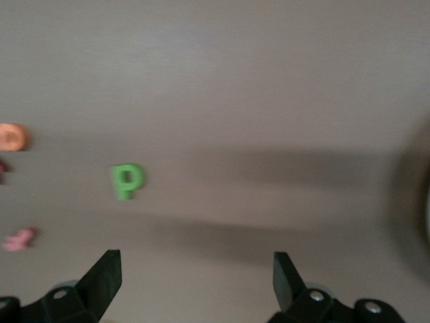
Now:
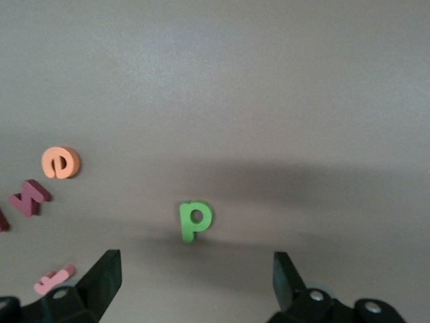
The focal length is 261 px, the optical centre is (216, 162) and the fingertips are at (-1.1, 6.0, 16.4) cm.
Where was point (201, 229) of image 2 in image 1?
[133, 188]
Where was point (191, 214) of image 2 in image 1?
[125, 175]
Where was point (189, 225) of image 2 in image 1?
[121, 185]
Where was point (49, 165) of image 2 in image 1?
[3, 139]
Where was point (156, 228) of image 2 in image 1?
[97, 190]
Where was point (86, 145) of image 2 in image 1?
[33, 121]
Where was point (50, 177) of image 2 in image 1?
[5, 149]
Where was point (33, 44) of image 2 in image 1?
out of view
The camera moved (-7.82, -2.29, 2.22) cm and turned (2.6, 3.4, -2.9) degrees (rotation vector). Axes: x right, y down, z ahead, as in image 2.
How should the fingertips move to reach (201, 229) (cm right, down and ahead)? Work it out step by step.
Same point in image 1: (133, 188)
Lens distortion: small
Without the rotation = (133, 188) rotated by (-2.6, -3.4, 2.9) degrees = (114, 196)
Parallax in x = 114 - 201 = -87 px
Pixels from centre = 114 - 216 = -102 px
Depth = (focal length * move right - pixels from centre * move ahead) / parallax = (261 * (-7.82) - (-102) * 2.22) / (-87) = (-2041.02 - (-226.44)) / (-87) = -1814.58 / (-87) = 20.9 cm
Right of the camera = (x - centre x) * depth / focal length = (201 - 216) * 20.9 / 261 = -1.2 cm
Down from the camera = (y - centre y) * depth / focal length = (229 - 162) * 20.9 / 261 = 5.4 cm
Offset = (right, down, depth) - fingertips = (-1.2, 5.4, 20.9) - (-1.1, 6.0, 16.4) = (-0.1, -0.6, 4.5) cm
Between the fingers? no
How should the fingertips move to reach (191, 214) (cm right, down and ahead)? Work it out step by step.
Same point in image 1: (125, 175)
Lens distortion: small
Without the rotation = (125, 175) rotated by (-2.6, -3.4, 2.9) degrees = (106, 182)
Parallax in x = 106 - 191 = -85 px
Pixels from centre = 106 - 216 = -110 px
Depth = (focal length * move right - pixels from centre * move ahead) / parallax = (261 * (-7.82) - (-110) * 2.22) / (-85) = (-2041.02 - (-244.2)) / (-85) = -1796.82 / (-85) = 21.1 cm
Right of the camera = (x - centre x) * depth / focal length = (191 - 216) * 21.1 / 261 = -2.0 cm
Down from the camera = (y - centre y) * depth / focal length = (214 - 162) * 21.1 / 261 = 4.2 cm
Offset = (right, down, depth) - fingertips = (-2.0, 4.2, 21.1) - (-1.1, 6.0, 16.4) = (-0.9, -1.8, 4.7) cm
Between the fingers? no
